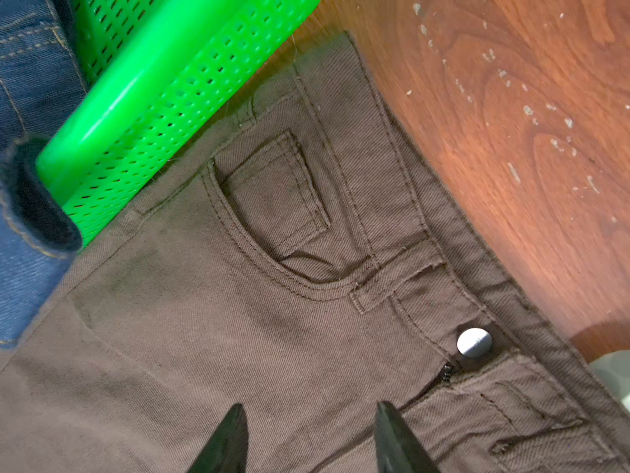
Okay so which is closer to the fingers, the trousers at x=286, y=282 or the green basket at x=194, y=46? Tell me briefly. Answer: The trousers — that one's closer.
